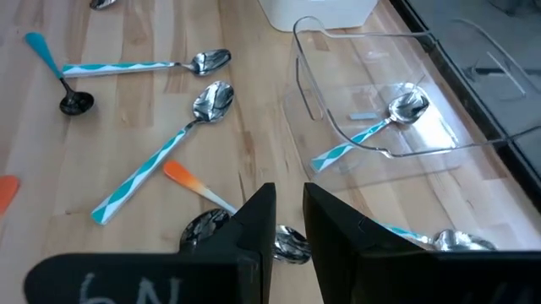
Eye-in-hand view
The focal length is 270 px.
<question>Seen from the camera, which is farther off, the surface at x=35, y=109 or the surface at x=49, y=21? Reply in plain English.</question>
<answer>My answer is the surface at x=49, y=21.</answer>
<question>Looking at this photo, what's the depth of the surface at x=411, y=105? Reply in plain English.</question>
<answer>0.365 meters from the camera.</answer>
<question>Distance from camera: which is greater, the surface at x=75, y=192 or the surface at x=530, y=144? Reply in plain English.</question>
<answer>My answer is the surface at x=530, y=144.</answer>
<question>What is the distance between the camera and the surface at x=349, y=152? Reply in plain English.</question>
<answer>About 0.339 meters.</answer>
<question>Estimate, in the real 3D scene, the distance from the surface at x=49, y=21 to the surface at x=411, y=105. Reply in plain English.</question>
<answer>0.502 meters or so.</answer>
